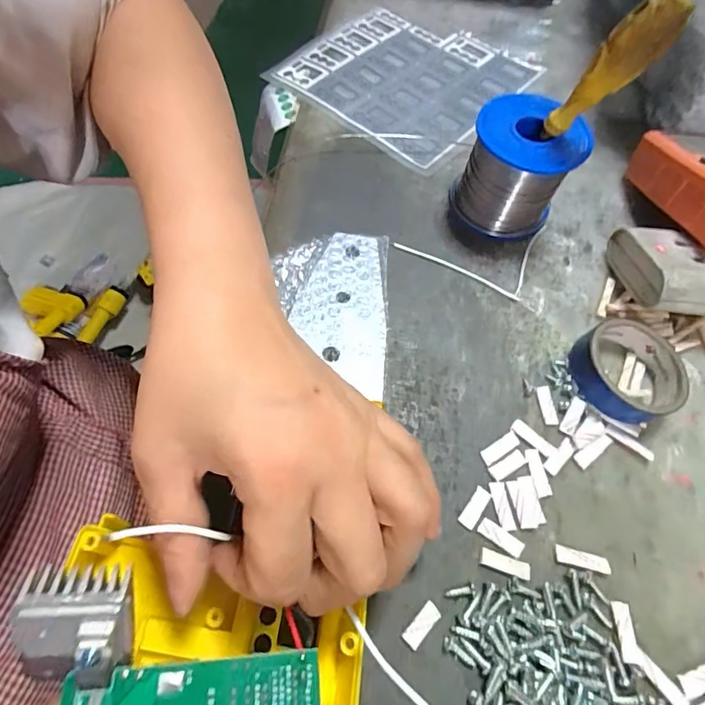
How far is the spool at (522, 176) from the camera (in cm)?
28.6
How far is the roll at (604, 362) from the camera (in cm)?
23.9
